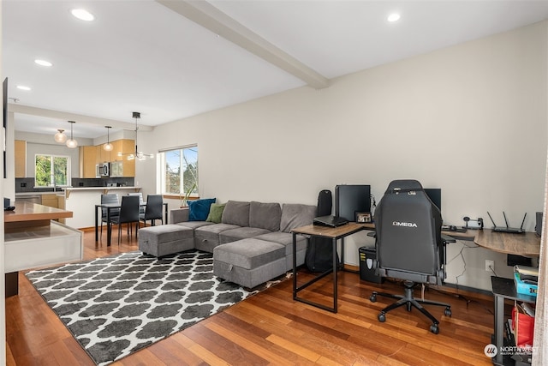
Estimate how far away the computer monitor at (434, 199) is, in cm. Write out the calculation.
Edge pixels: (439, 188), (439, 211)
Real span: about 24.5 cm
Span in pixels = 211 - 188 = 23 px
Focal length: about 280 px
Depth = focal length * real span / span in pixels = 280 * 24.5 / 23 = 298.3 cm
